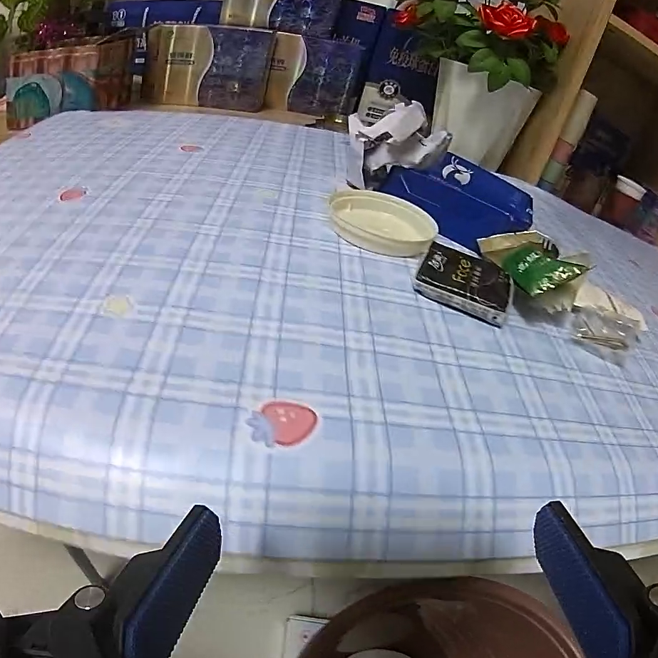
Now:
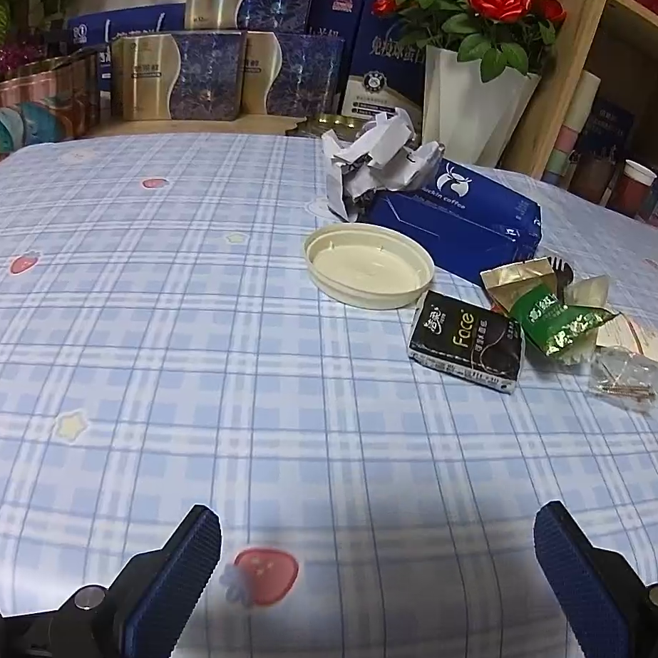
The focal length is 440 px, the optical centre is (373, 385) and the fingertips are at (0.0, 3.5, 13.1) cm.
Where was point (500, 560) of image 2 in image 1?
[492, 439]
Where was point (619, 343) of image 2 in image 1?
[597, 305]
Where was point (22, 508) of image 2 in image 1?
[63, 363]
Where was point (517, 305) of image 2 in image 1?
[507, 260]
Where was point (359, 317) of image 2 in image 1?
[372, 258]
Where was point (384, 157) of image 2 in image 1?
[401, 136]
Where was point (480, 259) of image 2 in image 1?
[477, 228]
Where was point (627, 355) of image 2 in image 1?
[604, 314]
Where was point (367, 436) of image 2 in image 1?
[378, 337]
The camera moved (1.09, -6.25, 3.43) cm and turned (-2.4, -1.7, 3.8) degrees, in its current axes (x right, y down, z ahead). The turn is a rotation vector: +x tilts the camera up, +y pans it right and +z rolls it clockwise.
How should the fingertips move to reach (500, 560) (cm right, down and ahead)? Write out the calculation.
In image 1: (492, 439)
Lens distortion: too large to triangulate
Depth: about 17.7 cm
Right of the camera: about 5.6 cm
Down from the camera: about 7.7 cm
Offset = (right, down, depth) - fingertips = (5.6, 7.7, 17.7) - (0.0, 3.5, 13.1) = (5.6, 4.2, 4.6) cm
Between the fingers? no
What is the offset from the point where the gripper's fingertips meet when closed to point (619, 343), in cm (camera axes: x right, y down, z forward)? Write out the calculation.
In image 1: (597, 305)
Lens distortion: too large to triangulate
Depth: about 29.9 cm
Right of the camera: about 18.9 cm
Down from the camera: about -3.2 cm
Offset = (right, down, depth) - fingertips = (18.9, -3.2, 29.9) - (0.0, 3.5, 13.1) = (18.9, -6.7, 16.8) cm
Between the fingers? no
